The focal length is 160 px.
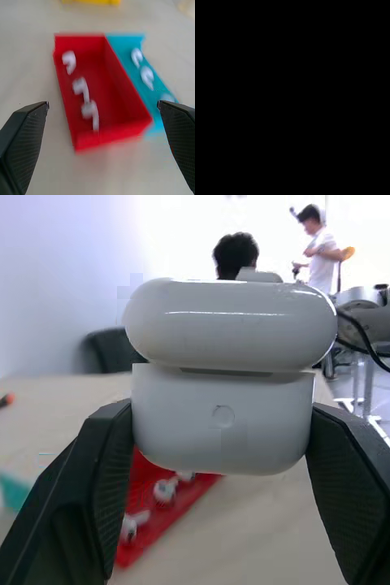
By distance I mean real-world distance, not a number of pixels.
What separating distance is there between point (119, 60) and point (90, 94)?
0.06m

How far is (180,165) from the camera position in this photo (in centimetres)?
7.9

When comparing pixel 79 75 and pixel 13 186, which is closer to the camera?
pixel 13 186

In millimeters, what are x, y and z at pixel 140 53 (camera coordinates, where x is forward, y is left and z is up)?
(277, -74, 76)

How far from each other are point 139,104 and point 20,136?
0.14m

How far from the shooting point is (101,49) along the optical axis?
0.851ft

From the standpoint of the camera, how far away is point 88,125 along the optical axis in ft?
0.61

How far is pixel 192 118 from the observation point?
71mm

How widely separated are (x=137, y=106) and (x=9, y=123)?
141 millimetres

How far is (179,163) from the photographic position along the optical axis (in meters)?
0.08

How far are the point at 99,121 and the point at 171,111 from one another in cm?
11.2

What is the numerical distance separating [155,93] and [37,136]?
0.19m

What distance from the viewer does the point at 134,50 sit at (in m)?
0.28

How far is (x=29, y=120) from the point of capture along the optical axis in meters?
0.07

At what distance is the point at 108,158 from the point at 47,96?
0.370 feet

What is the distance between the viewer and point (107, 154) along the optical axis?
0.17m

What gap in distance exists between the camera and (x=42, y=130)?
94mm

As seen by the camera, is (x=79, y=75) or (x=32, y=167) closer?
(x=32, y=167)

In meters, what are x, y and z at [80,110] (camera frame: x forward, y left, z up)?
(0.198, 0.021, -0.016)

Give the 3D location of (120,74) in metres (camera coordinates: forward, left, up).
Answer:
(0.219, -0.031, 0.032)
